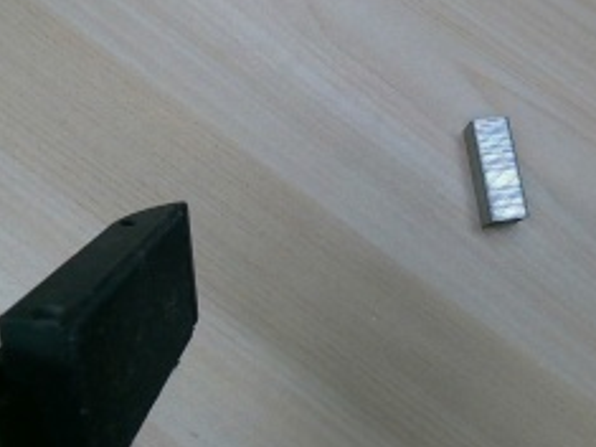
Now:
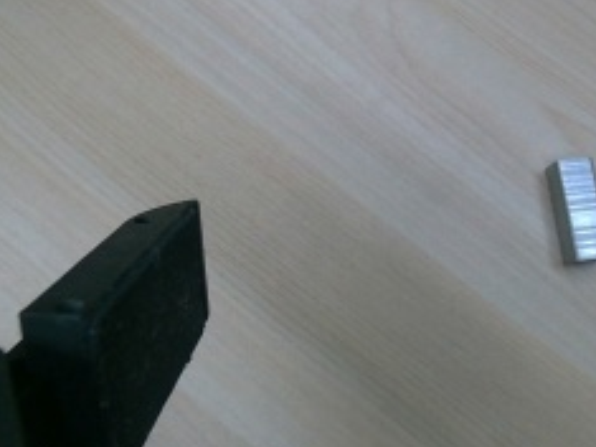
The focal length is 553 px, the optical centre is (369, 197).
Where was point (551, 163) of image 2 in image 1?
[468, 123]
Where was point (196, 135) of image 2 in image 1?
[94, 102]
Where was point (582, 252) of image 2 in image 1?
[498, 213]
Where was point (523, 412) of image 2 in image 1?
[441, 379]
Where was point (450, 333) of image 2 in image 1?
[364, 301]
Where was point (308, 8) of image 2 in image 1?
out of view
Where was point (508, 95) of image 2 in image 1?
[425, 55]
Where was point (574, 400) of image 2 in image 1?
[493, 364]
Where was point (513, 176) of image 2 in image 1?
[430, 138]
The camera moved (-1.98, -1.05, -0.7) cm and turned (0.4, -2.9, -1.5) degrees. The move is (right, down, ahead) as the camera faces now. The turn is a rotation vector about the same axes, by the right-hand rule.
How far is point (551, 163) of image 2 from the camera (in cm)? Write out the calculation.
In image 1: (468, 123)
Lens distortion: small
With the camera's turn undone = (468, 123) rotated by (-0.4, 2.9, 1.5) degrees = (499, 129)
Parallax in x = 499 - 551 = -52 px
Pixels from centre = 499 - 369 = 130 px
Depth = (focal length * move right - pixels from centre * move ahead) / parallax = (553 * (-1.98) - 130 * (-0.7)) / (-52) = (-1094.94 - (-91)) / (-52) = -1003.94 / (-52) = 19.3 cm
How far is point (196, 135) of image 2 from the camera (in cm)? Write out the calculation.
In image 1: (94, 102)
Lens distortion: small
With the camera's turn undone = (94, 102) rotated by (-0.4, 2.9, 1.5) degrees = (131, 101)
Parallax in x = 131 - 196 = -65 px
Pixels from centre = 131 - 369 = -238 px
Depth = (focal length * move right - pixels from centre * move ahead) / parallax = (553 * (-1.98) - (-238) * (-0.7)) / (-65) = (-1094.94 - 166.6) / (-65) = -1261.54 / (-65) = 19.4 cm
